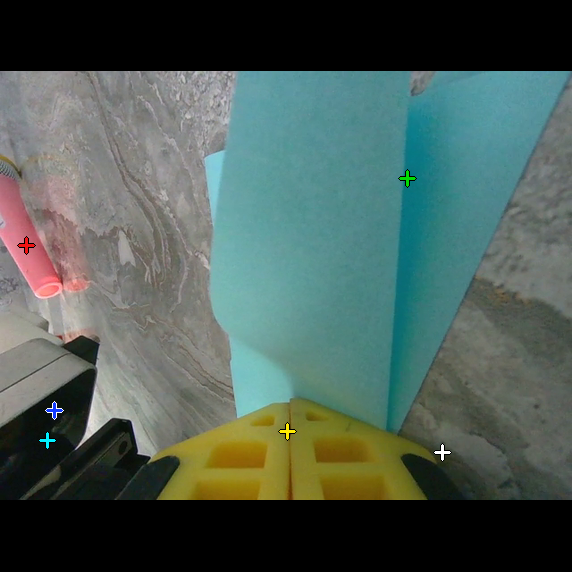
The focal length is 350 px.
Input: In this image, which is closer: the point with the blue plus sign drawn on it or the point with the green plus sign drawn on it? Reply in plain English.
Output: That's the point with the green plus sign drawn on it.
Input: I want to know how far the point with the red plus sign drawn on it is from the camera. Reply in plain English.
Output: Around 12.2 inches.
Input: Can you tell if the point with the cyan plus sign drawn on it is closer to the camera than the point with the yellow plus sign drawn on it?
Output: No.
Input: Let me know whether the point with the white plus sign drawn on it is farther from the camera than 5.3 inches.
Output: No.
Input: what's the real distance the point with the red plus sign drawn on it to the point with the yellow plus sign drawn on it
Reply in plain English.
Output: The distance is about 13.4 inches.
